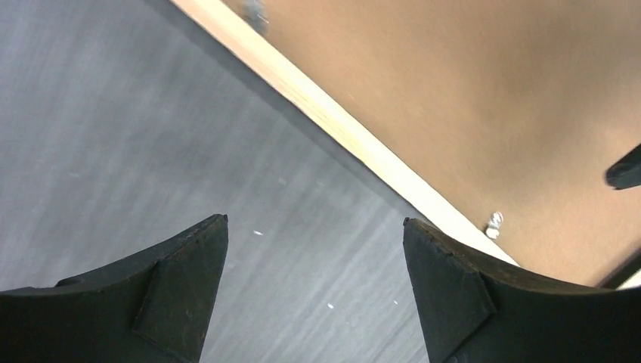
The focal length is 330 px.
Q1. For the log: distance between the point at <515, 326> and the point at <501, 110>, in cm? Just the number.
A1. 14.6

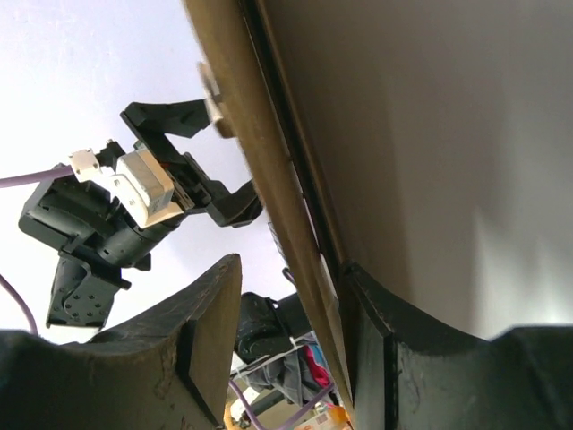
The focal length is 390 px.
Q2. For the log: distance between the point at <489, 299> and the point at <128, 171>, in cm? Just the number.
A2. 25.0

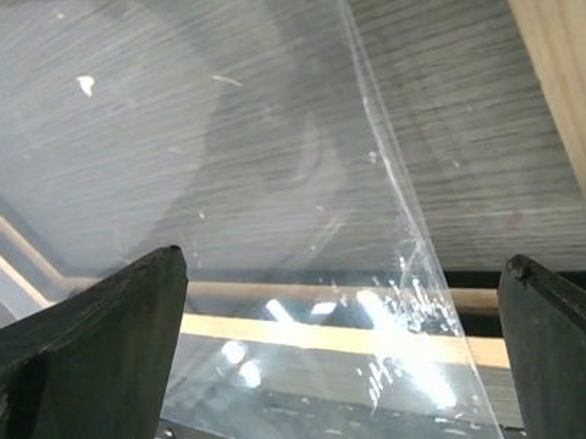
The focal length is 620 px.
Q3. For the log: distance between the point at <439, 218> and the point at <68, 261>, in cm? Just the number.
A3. 23.9

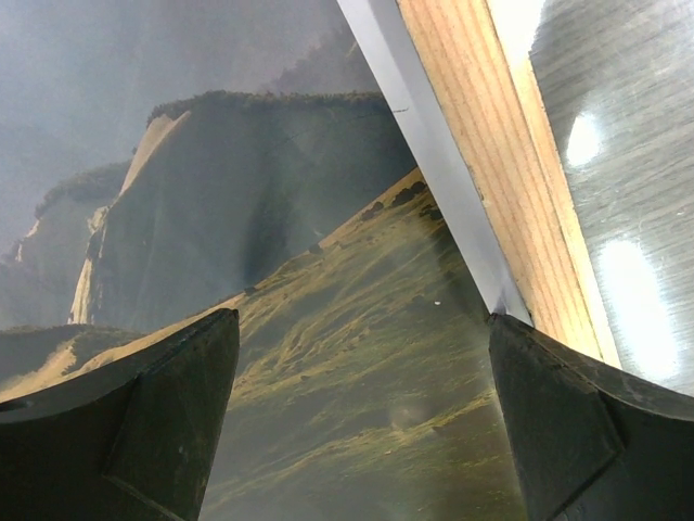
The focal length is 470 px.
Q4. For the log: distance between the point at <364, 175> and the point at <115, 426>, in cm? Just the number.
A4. 8.1

